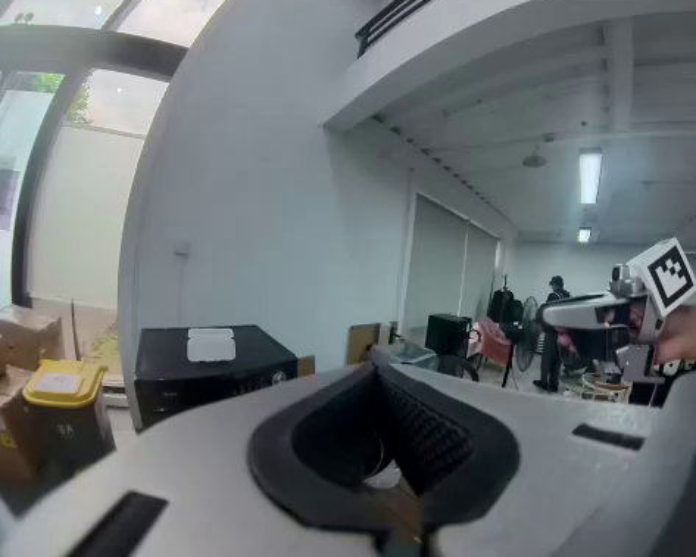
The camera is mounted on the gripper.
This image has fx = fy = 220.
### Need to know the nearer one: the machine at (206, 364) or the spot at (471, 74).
the machine at (206, 364)

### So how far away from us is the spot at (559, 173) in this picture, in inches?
74.7 inches

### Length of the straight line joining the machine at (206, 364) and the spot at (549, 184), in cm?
405.9 centimeters

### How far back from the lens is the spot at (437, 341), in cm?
262.6 centimeters

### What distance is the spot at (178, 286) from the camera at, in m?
1.270 meters

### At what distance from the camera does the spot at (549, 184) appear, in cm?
225.6 centimeters

